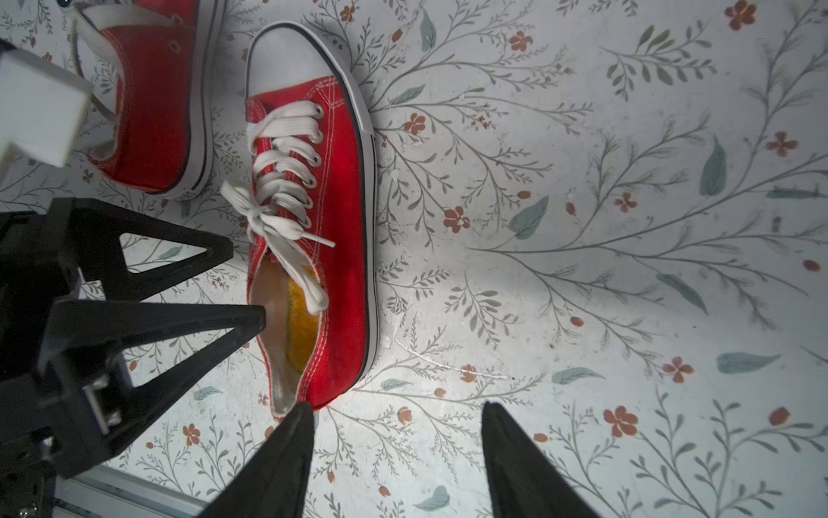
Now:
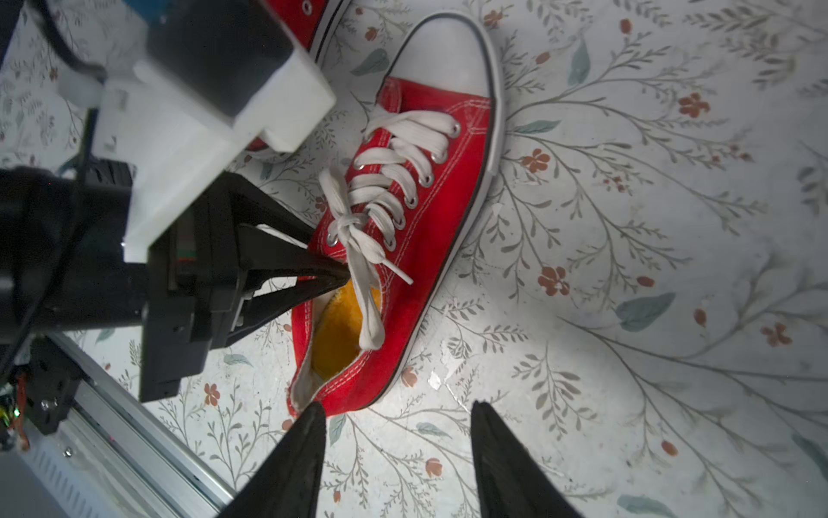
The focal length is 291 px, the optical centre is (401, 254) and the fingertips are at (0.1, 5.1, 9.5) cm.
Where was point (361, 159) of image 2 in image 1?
[256, 166]
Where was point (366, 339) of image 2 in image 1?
[313, 304]
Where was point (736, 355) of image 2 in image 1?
[602, 229]
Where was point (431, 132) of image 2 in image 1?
[298, 119]
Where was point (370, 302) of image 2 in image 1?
[306, 277]
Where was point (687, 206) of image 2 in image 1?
[538, 123]
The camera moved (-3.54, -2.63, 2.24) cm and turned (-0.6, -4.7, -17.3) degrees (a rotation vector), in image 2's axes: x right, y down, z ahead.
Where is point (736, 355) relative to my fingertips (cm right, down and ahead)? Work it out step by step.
Same point in image 1: (602, 229)
Lens distortion: small
With the camera's turn undone = (602, 229) rotated by (0.6, 4.7, 17.3) degrees = (638, 293)
Shift in x = 638 − 736 = -98 px
Pixels from centre = 638 − 401 = 237 px
Depth = (focal length × move right − pixels from centre × move ahead) / shift = (291 × (-3.54) − 237 × 2.24) / (-98) = (-1030.14 − 530.88) / (-98) = -1561.02 / (-98) = 15.9 cm
Right of the camera ≈ 18.4 cm
Down from the camera ≈ 5.2 cm
From the fingertips = (right, down, depth) − fingertips = (18.4, 5.2, 15.9) − (0.1, 5.1, 9.5) = (18.3, 0.1, 6.4) cm
Between the fingers? no
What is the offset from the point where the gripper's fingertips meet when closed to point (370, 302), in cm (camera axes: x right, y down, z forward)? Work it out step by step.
Same point in image 1: (306, 277)
Lens distortion: small
With the camera's turn undone = (306, 277) rotated by (0.6, 4.7, 17.3) degrees = (329, 248)
Shift in y = 248 − 302 = -54 px
Pixels from centre = 248 − 254 = -6 px
Depth = (focal length × move down − pixels from centre × move ahead) / shift = (291 × (-2.63) − (-6) × 2.24) / (-54) = (-765.33 − (-13.44)) / (-54) = -751.89 / (-54) = 13.9 cm
Right of the camera = (x − centre x) × depth / focal length = (370 − 401) × 13.9 / 291 = -1.5 cm
Down from the camera = (y − centre y) × depth / focal length = (302 − 254) × 13.9 / 291 = 2.3 cm
From the fingertips = (right, down, depth) − fingertips = (-1.5, 2.3, 13.9) − (0.1, 5.1, 9.5) = (-1.6, -2.8, 4.4) cm
Between the fingers? no
